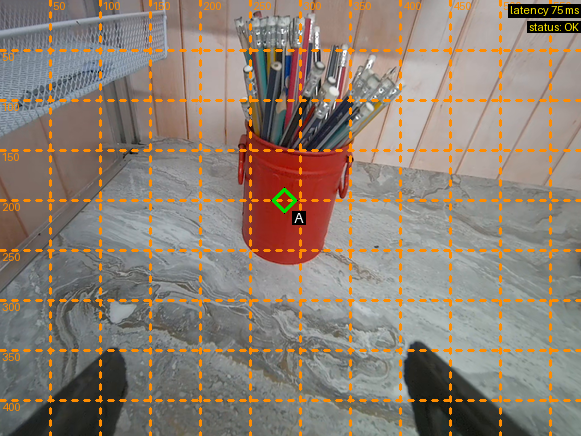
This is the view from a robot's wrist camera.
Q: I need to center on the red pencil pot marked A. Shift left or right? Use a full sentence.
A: With respect to the fingers, the red pencil pot marked A is located on the right.
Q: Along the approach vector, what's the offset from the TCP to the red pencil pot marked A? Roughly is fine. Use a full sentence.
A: In the gripper's forward direction, the gap from the tips to the red pencil pot marked A measures 6 inches.
